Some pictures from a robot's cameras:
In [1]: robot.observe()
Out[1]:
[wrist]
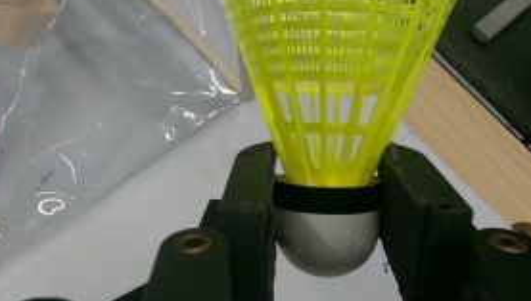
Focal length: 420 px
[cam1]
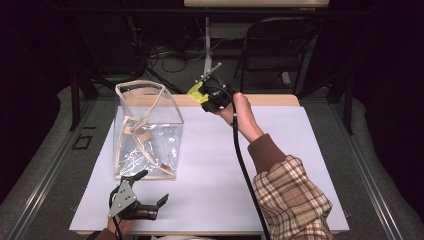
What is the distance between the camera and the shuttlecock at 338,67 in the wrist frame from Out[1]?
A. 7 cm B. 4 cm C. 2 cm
A
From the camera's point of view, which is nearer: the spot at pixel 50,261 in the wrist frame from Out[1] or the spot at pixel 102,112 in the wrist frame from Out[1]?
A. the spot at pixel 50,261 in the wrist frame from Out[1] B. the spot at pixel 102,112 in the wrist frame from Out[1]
A
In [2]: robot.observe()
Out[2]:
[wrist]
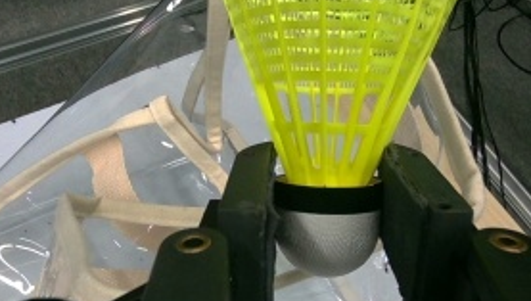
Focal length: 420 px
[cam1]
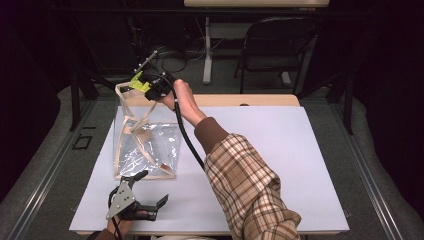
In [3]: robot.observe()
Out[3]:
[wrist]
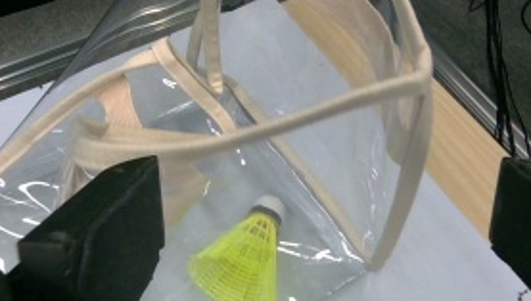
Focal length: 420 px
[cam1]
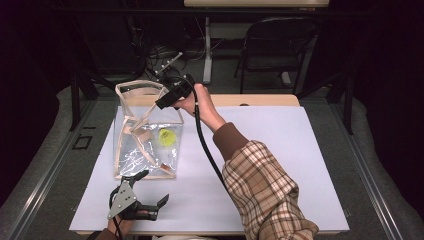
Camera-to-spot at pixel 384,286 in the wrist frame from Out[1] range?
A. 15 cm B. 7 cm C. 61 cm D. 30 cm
D
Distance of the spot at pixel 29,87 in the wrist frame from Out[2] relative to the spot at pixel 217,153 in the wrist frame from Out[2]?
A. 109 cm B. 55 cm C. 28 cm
A
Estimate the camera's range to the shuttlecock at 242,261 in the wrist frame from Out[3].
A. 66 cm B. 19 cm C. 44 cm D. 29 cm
D
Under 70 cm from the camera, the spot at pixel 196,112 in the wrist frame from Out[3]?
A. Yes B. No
A
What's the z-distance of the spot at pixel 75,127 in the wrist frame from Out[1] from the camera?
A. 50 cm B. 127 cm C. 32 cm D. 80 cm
C
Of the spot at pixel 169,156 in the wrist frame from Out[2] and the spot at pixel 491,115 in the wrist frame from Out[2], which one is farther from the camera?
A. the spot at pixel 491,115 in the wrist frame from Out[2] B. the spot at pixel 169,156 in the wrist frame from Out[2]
A
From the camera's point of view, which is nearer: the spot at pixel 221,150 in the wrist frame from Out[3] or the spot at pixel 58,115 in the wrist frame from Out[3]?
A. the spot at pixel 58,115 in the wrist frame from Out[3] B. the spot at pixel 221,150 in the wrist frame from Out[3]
B
